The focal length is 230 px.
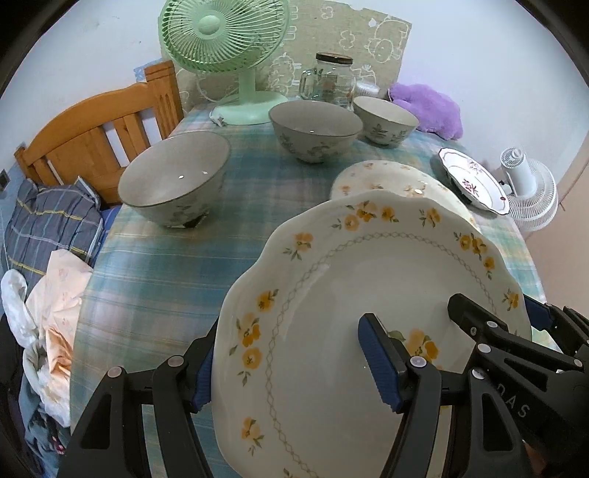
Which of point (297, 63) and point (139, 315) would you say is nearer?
point (139, 315)

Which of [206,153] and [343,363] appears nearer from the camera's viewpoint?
[343,363]

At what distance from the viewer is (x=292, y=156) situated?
30.4 cm

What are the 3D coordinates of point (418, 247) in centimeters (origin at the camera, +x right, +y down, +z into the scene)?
(8.2, -0.6, 13.8)

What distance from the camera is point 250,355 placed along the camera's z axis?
96 mm

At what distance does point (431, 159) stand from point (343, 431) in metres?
0.450

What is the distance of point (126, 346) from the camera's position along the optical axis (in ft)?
0.498

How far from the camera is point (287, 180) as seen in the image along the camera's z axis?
272 mm

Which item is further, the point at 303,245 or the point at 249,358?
the point at 303,245

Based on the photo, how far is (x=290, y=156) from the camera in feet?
0.991

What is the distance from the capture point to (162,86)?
0.346m

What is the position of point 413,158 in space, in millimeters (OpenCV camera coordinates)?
(209, -177, 340)

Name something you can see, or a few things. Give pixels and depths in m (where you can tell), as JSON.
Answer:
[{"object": "bowls", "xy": [173, 180], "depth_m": 0.226}, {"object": "tablecloth", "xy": [155, 279], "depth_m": 0.190}, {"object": "headboard", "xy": [92, 143]}]

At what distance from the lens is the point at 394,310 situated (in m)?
0.128

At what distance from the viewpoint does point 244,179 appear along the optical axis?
27.0 centimetres

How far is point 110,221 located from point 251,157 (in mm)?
623

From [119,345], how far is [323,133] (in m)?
0.367

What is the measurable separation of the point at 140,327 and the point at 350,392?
7.15 inches
